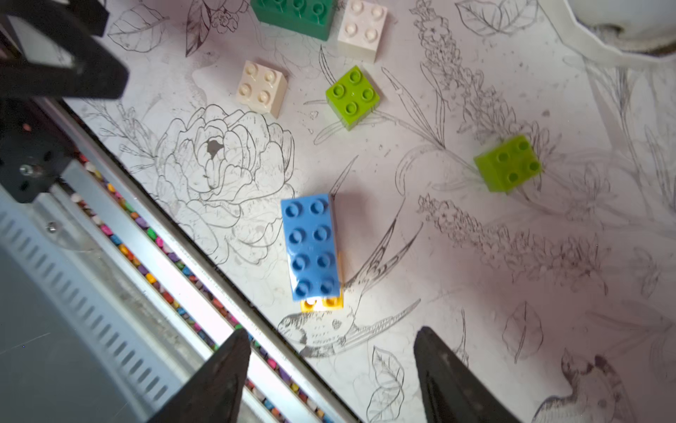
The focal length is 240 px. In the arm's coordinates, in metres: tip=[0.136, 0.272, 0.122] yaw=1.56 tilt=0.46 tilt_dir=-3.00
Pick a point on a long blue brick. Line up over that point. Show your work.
Long blue brick: pixel (311, 249)
Where the gripper would land: (340, 291)
Error right in the image ≈ -0.018 m
Error up in the image ≈ 0.025 m
Image right, in the arm's axes = (cos(yaw), sin(yaw)) = (cos(1.56), sin(1.56)) = (0.011, 1.000)
Image up, in the arm's axes = (-sin(yaw), cos(yaw)) = (-1.000, 0.011)
Move = error right × image right + error up × image up = -0.018 × (0.011, 1.000) + 0.025 × (-1.000, 0.011) = (-0.025, -0.018) m
Goal = tip + move = (0.136, 0.272) + (-0.025, -0.018) = (0.111, 0.254) m
Length of the move = √((-0.025)² + (-0.018)²) = 0.031 m
Lined up to begin with (within 0.02 m)? 0.031 ≥ 0.02, so no
